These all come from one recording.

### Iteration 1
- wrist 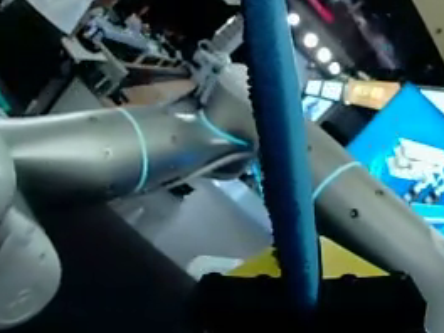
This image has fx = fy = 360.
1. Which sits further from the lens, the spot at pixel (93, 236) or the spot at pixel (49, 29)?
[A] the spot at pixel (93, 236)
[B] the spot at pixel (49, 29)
B
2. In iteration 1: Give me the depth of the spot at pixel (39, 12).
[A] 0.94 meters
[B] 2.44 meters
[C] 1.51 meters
C

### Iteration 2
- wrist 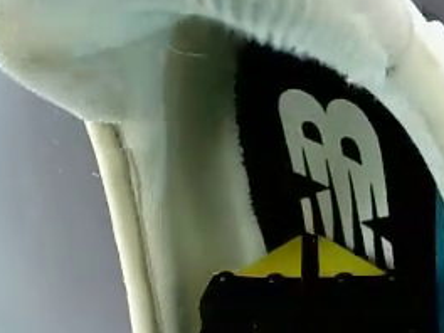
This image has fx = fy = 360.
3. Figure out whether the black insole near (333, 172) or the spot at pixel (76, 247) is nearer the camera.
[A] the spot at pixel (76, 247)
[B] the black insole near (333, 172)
B
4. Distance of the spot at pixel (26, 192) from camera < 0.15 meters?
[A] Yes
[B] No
B
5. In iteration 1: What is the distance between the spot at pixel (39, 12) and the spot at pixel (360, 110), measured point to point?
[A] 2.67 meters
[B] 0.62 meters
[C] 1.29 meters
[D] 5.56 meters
D
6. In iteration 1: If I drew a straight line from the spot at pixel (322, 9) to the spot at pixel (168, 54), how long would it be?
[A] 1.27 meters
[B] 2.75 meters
B
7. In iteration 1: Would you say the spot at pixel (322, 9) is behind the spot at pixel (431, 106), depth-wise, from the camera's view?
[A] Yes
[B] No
A
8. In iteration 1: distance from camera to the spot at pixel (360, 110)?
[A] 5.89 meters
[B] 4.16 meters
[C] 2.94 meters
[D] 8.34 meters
A
